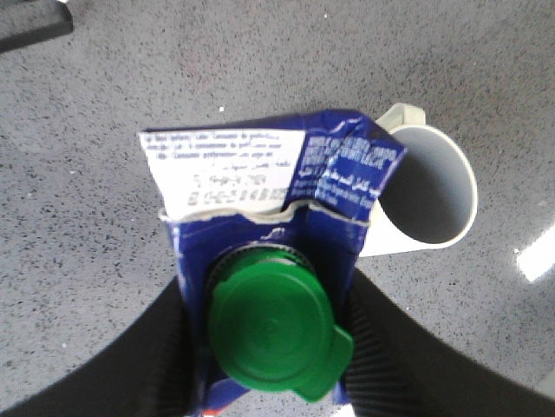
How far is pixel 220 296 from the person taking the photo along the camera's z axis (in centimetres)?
8.7

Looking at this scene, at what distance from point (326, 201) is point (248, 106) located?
0.286m

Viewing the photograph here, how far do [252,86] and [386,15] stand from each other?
0.551 feet

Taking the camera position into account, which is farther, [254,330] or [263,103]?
[263,103]

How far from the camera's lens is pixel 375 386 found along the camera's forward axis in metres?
0.084

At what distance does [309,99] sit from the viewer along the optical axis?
39.1 centimetres

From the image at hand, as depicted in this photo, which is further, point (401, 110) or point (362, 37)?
point (362, 37)

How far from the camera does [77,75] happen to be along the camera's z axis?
0.332 metres

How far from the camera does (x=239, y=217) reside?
0.091m

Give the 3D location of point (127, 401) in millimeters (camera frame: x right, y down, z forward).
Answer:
(-22, 31, 64)

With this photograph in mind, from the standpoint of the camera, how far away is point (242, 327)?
0.088 m

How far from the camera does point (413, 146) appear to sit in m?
0.310

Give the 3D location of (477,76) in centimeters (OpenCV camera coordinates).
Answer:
(20.8, -11.8, 44.7)

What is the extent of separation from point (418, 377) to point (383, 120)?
0.264m

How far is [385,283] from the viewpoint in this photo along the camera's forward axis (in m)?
0.363

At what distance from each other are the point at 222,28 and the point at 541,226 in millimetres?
360

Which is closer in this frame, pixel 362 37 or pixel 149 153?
pixel 149 153

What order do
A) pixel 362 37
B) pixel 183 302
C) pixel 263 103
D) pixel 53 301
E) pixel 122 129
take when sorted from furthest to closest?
pixel 362 37, pixel 263 103, pixel 122 129, pixel 53 301, pixel 183 302

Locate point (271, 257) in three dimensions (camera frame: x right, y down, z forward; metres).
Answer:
(-0.001, 0.015, 0.091)

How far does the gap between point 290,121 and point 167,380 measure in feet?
0.179

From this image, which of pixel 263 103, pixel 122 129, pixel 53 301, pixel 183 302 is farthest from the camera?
pixel 263 103

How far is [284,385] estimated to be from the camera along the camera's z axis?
8.9 centimetres

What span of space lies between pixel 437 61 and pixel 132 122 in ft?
1.004
